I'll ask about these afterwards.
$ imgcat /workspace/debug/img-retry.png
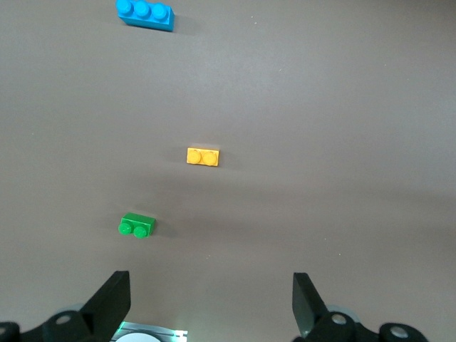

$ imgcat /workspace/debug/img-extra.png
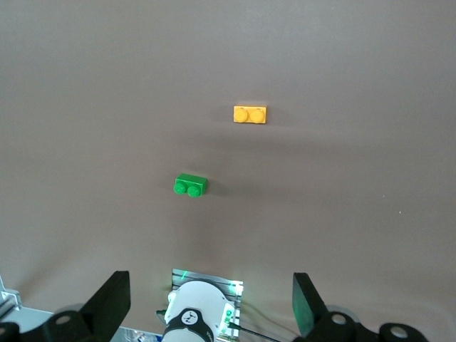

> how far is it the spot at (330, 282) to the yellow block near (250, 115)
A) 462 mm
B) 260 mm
A) 462 mm
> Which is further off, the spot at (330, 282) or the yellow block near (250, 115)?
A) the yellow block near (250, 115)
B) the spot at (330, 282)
B) the spot at (330, 282)
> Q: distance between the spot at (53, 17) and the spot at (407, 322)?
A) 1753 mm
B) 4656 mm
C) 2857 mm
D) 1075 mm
D) 1075 mm
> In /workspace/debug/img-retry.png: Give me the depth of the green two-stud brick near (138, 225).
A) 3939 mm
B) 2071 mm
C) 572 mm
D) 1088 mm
C) 572 mm
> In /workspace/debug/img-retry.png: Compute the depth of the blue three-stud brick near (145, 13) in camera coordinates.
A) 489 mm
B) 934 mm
A) 489 mm
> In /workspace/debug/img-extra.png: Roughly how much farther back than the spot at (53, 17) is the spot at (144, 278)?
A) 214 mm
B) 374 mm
A) 214 mm
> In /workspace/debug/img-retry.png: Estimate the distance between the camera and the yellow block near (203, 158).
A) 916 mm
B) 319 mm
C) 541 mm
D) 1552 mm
C) 541 mm
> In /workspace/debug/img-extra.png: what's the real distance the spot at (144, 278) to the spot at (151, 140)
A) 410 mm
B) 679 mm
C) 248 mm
A) 410 mm
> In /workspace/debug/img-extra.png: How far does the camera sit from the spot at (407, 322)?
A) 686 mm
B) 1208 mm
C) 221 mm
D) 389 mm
A) 686 mm
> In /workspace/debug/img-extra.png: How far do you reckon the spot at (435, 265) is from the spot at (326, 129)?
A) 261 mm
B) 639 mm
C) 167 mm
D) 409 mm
D) 409 mm
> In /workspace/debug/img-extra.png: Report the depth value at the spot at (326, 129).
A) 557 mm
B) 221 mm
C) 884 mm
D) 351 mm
A) 557 mm
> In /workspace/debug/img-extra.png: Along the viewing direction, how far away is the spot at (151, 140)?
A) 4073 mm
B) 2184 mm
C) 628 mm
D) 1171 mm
C) 628 mm
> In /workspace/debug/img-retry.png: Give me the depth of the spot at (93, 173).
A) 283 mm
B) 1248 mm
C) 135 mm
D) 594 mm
D) 594 mm
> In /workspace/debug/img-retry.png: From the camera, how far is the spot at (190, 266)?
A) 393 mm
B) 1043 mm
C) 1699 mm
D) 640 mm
D) 640 mm
